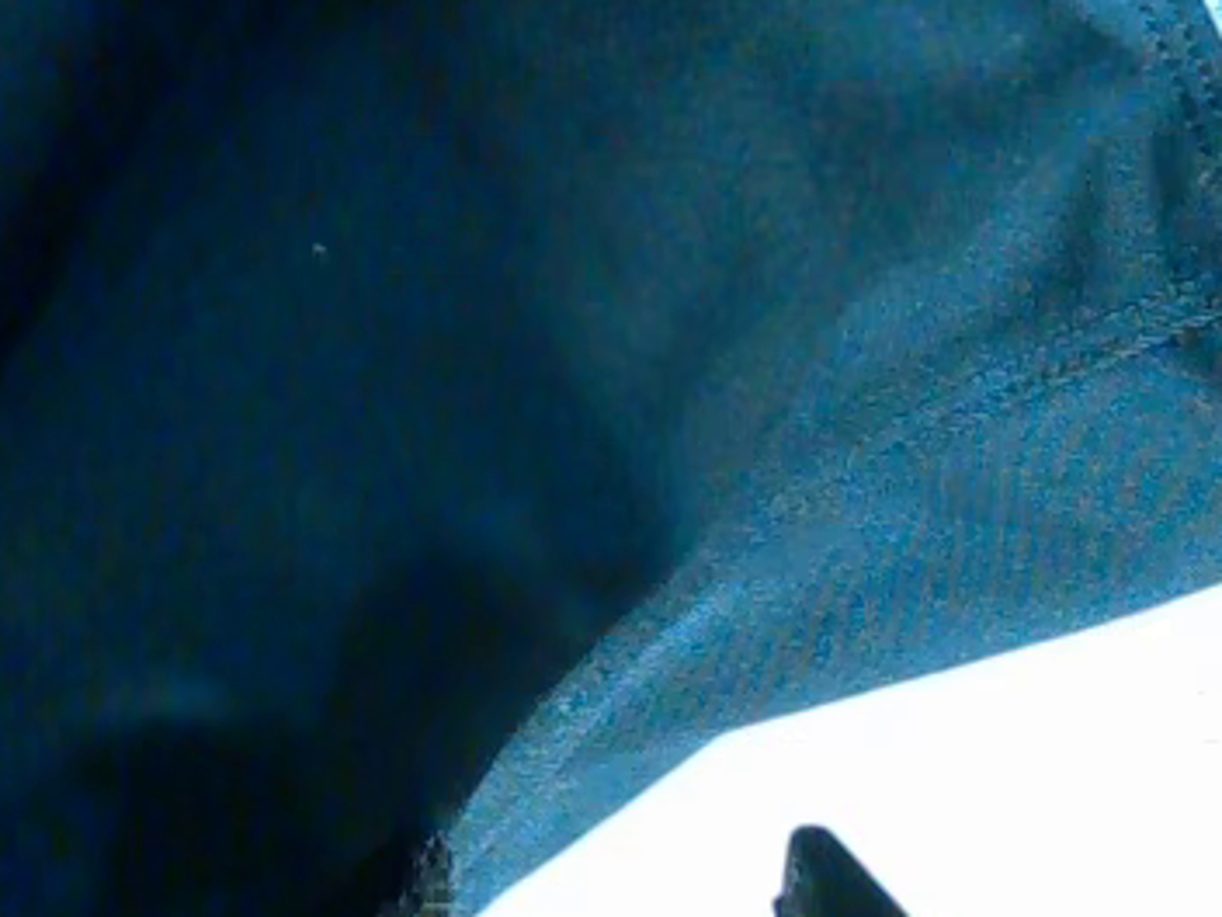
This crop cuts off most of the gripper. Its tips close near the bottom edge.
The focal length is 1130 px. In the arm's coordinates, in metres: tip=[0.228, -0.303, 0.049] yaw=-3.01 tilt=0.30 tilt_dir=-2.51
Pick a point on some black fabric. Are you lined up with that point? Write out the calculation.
Black fabric: pixel (321, 328)
Where the gripper would land: (491, 649)
Error right in the image ~ -0.018 m
Error up in the image ~ 0.040 m
Image right, in the arm's axes = (cos(yaw), sin(yaw)) = (cos(-3.01), sin(-3.01)) = (-0.991, -0.131)
Image up, in the arm's axes = (-sin(yaw), cos(yaw)) = (0.131, -0.991)
Move = error right * image right + error up * image up = -0.018 * (-0.991, -0.131) + 0.040 * (0.131, -0.991) = (0.023, -0.037) m
Target = tip + move = (0.228, -0.303) + (0.023, -0.037) = (0.251, -0.340) m
Length of the move = sqrt(0.023**2 + (-0.037)**2) = 0.044 m
Lined up (within 0.02 m)? 0.044 >= 0.02, so no
